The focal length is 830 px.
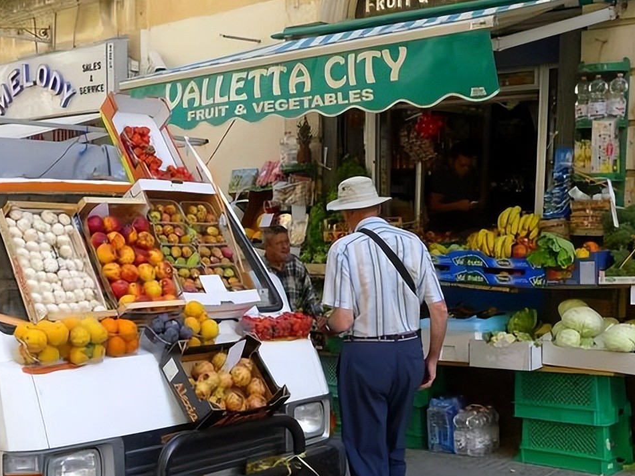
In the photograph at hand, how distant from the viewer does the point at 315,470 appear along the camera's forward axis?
3.91 metres

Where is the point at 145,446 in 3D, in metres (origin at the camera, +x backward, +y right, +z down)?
(-3.41, -0.71, 0.86)

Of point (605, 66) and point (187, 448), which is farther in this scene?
point (605, 66)

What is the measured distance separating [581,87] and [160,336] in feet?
12.9

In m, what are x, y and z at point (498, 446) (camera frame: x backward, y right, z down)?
(-6.13, 1.34, 1.55)

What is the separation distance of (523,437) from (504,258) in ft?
4.12

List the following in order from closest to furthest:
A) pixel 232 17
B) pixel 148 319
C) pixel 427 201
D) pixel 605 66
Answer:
pixel 148 319
pixel 605 66
pixel 427 201
pixel 232 17

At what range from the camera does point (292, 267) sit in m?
6.04

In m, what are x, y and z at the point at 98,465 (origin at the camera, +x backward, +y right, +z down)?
(-3.30, -0.87, 0.90)

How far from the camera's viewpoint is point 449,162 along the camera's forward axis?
7484 mm

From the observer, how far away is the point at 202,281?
4.34 meters

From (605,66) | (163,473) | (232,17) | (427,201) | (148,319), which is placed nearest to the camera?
(163,473)

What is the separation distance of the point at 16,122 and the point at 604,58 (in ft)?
13.6

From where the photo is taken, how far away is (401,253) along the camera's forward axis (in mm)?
4216

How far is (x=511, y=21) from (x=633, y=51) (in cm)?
98

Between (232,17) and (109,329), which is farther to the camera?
(232,17)

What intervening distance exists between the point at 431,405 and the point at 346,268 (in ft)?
7.77

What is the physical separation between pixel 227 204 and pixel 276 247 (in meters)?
1.05

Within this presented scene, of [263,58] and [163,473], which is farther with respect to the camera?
[263,58]

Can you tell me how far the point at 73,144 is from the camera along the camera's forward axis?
5843 millimetres

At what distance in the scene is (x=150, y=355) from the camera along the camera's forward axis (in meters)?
3.66

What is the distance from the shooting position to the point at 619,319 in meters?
5.95

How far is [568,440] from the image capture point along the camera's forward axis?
18.2ft
